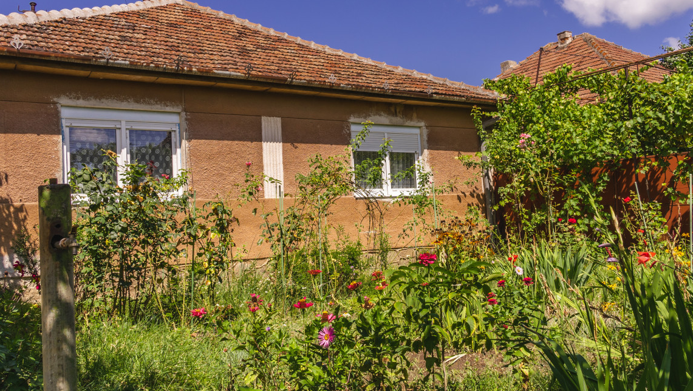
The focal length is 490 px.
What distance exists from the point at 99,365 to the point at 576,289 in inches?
123

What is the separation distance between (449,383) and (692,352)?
1.61 meters

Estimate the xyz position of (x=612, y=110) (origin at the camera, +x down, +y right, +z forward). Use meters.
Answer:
(-1.26, 3.93, 7.17)

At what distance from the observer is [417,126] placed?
879 centimetres

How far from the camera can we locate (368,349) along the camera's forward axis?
2694 mm

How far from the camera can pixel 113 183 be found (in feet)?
15.0

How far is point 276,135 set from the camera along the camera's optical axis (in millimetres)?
7439

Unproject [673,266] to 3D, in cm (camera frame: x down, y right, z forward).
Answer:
(43, 197, 292)

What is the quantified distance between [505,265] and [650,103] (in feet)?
12.6

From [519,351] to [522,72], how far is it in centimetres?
1284

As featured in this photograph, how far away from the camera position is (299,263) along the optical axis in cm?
605

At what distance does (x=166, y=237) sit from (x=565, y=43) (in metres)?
13.1

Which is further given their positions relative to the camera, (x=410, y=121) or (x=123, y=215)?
(x=410, y=121)

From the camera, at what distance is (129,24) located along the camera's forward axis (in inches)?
305

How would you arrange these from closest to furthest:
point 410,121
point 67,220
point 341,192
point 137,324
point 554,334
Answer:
1. point 67,220
2. point 554,334
3. point 137,324
4. point 341,192
5. point 410,121

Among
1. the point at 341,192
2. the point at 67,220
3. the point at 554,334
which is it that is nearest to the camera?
the point at 67,220

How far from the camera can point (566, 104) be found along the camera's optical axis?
7972 millimetres

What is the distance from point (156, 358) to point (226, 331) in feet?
2.59

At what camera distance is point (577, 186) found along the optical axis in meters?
7.56

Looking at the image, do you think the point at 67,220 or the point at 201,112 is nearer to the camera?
the point at 67,220

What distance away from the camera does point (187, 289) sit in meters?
5.06

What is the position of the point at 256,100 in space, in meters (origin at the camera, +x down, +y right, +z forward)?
(-1.43, -1.34, 7.35)
